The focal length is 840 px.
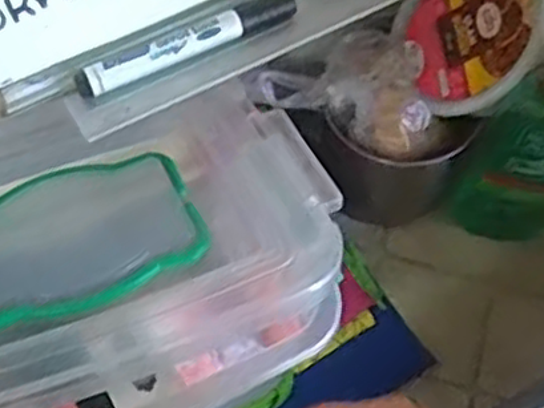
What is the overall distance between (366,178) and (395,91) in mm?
98

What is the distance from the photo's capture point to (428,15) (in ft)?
2.03

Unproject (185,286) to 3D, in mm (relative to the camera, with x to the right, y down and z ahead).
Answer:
(-49, 46, 467)

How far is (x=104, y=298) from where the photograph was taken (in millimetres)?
459

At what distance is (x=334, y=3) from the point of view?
1.716ft

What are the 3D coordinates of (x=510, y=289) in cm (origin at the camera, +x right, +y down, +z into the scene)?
(17.7, 6.4, 64.7)

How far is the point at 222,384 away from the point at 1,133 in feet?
0.68

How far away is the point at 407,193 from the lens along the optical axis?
673mm

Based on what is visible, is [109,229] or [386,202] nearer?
[109,229]

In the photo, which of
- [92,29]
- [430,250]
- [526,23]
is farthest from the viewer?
[430,250]

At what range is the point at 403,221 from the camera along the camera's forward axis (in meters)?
0.69

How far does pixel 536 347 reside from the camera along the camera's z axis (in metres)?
0.63

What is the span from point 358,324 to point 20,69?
0.33 metres

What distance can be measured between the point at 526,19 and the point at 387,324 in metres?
0.24

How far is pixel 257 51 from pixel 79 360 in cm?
21.3

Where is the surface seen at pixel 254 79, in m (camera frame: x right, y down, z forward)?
(-0.013, -0.094, 0.633)

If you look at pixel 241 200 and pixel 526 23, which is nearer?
pixel 241 200

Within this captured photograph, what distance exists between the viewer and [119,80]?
1.559ft

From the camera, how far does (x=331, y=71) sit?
0.62m

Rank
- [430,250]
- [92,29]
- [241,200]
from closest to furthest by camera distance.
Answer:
[92,29] → [241,200] → [430,250]

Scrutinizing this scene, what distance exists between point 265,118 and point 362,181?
193mm

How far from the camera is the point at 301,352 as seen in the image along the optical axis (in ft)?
1.60

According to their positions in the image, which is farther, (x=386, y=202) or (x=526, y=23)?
(x=386, y=202)
